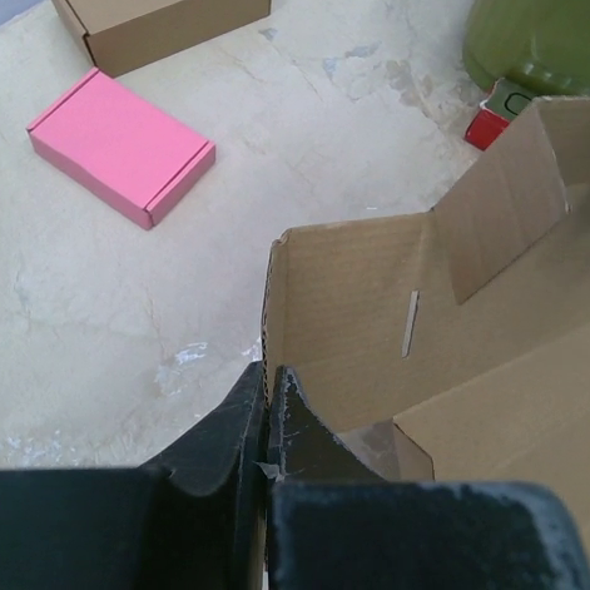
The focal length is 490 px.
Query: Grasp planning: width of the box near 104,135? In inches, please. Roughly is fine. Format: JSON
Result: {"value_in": 3}
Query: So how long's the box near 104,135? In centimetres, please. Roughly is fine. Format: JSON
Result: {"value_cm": 13}
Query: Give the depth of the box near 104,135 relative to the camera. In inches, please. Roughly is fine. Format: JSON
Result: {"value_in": 15}
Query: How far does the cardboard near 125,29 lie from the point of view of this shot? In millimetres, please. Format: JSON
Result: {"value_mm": 407}
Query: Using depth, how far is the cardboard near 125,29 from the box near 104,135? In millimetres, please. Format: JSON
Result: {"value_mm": 98}
